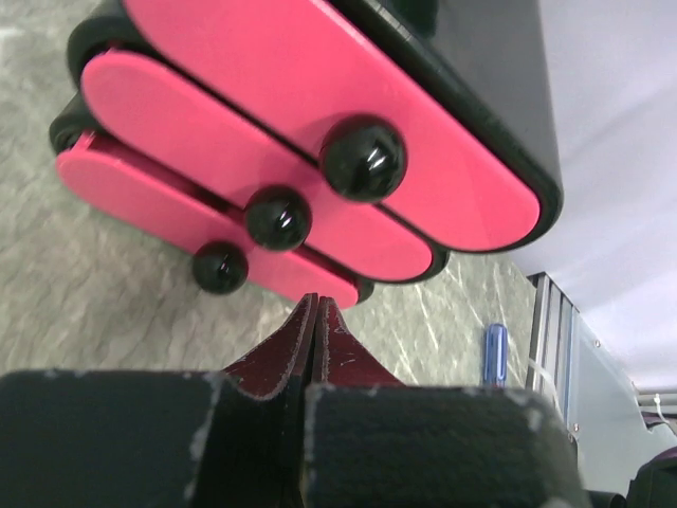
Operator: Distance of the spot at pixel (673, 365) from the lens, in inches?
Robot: Roughly 23.2 in from the viewpoint.
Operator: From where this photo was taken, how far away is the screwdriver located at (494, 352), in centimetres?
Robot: Roughly 40.5 cm.
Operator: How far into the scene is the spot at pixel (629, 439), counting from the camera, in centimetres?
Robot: The depth is 56.2 cm.
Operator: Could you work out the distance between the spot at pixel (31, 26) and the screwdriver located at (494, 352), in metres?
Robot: Looks like 0.435 m.
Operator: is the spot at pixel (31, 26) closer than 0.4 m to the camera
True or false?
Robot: True.
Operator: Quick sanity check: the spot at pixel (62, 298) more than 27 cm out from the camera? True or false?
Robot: False.
